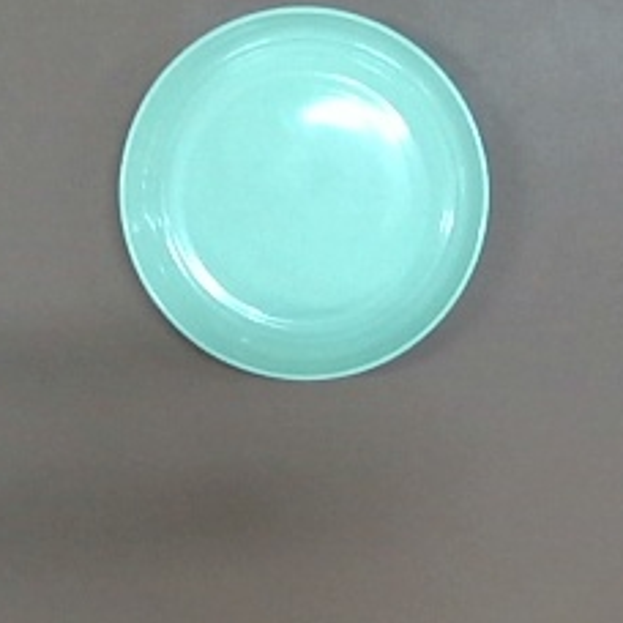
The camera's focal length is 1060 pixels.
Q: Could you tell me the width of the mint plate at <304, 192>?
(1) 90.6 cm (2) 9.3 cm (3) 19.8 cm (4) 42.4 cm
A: 3
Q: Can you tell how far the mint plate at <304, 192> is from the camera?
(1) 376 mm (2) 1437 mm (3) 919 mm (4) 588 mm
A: 4
